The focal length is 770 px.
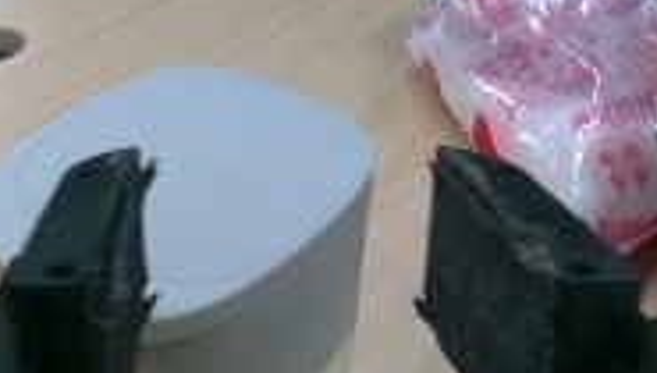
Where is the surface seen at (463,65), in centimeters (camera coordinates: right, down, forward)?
(6.1, -5.7, 36.8)

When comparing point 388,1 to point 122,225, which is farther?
point 388,1

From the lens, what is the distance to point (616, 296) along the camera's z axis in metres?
0.077

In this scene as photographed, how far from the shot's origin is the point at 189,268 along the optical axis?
0.148 meters

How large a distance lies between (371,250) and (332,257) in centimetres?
15.9

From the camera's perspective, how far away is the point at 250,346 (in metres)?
0.158

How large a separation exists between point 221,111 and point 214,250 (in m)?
0.050

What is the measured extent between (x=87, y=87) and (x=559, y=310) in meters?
0.380

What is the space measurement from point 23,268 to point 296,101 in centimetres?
12.7

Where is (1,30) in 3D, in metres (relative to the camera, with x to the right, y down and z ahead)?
(-0.208, -0.099, 0.465)

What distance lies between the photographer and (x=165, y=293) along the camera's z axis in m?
0.143

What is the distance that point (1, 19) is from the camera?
1.565 feet

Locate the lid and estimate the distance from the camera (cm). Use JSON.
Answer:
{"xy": [221, 168], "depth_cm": 17.3}

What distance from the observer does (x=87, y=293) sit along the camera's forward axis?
0.241 feet

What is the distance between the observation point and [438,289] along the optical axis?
0.365ft

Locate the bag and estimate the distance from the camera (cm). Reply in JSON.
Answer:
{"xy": [566, 62], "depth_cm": 34.2}

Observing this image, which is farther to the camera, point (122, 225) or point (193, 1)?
point (193, 1)

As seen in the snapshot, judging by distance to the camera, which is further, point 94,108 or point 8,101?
point 8,101

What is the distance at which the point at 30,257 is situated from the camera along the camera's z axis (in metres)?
0.077
